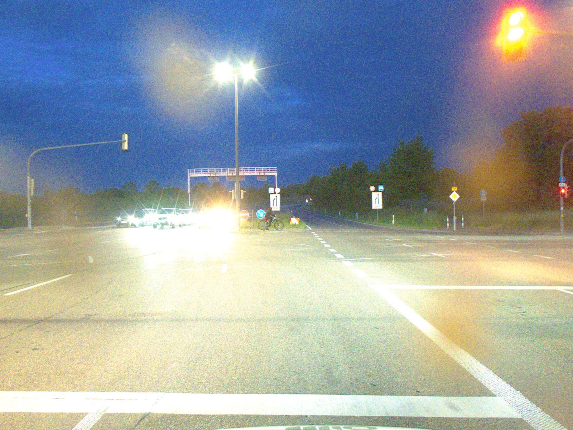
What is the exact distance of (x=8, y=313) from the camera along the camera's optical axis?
8.68 meters

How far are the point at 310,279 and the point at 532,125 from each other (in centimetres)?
4928

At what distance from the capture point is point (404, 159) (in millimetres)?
68719

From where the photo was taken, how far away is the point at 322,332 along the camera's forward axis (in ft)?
24.4

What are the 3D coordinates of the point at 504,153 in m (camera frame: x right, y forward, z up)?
(21.84, 57.51, 5.90)

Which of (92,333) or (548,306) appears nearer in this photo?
(92,333)

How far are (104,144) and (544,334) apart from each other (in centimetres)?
3887

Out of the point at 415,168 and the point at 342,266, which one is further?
the point at 415,168

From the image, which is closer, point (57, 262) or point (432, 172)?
point (57, 262)

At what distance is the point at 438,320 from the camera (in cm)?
817

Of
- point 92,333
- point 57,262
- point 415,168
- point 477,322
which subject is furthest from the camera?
point 415,168

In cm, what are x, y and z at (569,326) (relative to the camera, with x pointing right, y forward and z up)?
(390, 786, -146)

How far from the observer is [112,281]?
41.6 feet

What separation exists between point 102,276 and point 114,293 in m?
3.10

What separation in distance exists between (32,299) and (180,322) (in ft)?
11.7

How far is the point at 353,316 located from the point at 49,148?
3775 centimetres

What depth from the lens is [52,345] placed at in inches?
263

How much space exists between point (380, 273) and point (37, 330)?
9161 mm

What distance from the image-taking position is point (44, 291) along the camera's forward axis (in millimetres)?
11180

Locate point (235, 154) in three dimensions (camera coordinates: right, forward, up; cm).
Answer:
(-370, 4225, 421)

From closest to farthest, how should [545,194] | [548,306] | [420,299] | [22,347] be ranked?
[22,347]
[548,306]
[420,299]
[545,194]

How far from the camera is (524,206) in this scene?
57487mm

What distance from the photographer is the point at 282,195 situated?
73.3 m
